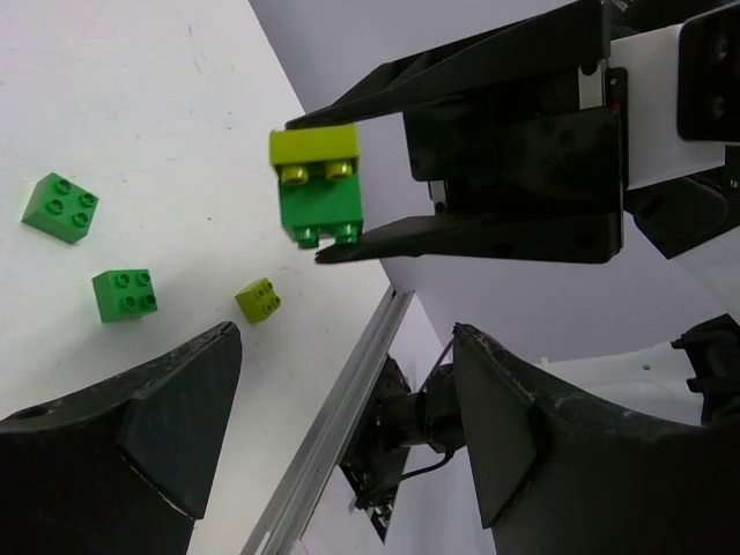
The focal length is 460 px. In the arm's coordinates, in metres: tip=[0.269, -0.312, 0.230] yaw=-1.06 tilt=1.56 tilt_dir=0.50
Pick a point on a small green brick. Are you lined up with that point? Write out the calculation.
Small green brick: pixel (60, 208)
Where the gripper would land if lowered vertically: (7, 444)
Error right in the image ≈ -0.043 m (as if seen from straight overhead; perspective puts the point's pixel right of the landing spot)
Error up in the image ≈ 0.131 m
Image right, in the arm's axes = (cos(yaw), sin(yaw)) = (cos(-1.06), sin(-1.06)) = (0.489, -0.872)
Image up, in the arm's axes = (-sin(yaw), cos(yaw)) = (0.872, 0.489)
Move = error right · image right + error up · image up = -0.043 · (0.489, -0.872) + 0.131 · (0.872, 0.489) = (0.093, 0.102) m
Goal = tip + move = (0.269, -0.312) + (0.093, 0.102) = (0.362, -0.210) m
Length of the move = √(0.093² + 0.102²) = 0.138 m
Lined up (within 0.02 m)? 0.138 ≥ 0.02, so no
